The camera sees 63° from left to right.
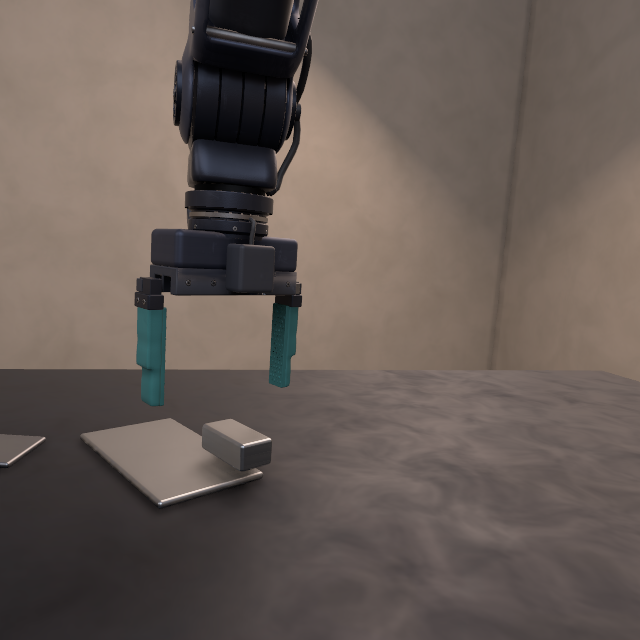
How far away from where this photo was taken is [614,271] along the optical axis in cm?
275.5

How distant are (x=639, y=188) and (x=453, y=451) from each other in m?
2.700

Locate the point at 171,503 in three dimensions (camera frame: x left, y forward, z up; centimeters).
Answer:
(10.3, 36.2, -12.8)

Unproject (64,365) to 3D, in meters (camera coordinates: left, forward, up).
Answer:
(1.465, 2.988, -0.261)

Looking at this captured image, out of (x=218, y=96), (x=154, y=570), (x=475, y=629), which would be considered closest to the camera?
(x=475, y=629)

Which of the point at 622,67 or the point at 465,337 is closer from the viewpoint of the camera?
the point at 622,67

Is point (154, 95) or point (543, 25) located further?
point (543, 25)

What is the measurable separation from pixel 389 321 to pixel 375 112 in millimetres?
1341

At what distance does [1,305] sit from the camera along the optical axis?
9.371 ft

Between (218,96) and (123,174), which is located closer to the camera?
(218,96)

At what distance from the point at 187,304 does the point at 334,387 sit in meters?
2.551

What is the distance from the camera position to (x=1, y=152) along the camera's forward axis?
9.037ft

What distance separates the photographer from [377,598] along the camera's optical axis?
281 mm

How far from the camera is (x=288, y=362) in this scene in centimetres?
46.9

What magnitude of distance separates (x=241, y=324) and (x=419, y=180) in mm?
1493

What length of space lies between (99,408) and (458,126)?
3396mm

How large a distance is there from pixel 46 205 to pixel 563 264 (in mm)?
2976

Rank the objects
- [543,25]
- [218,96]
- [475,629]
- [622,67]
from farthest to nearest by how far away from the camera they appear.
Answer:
[543,25] → [622,67] → [218,96] → [475,629]

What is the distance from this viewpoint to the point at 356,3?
315.0 centimetres

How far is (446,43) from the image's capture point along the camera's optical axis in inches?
131.55

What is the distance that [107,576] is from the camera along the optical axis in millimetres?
284

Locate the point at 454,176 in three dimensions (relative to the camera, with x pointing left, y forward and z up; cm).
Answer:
(-90.0, 348.8, 96.1)

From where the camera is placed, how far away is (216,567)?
0.979 ft
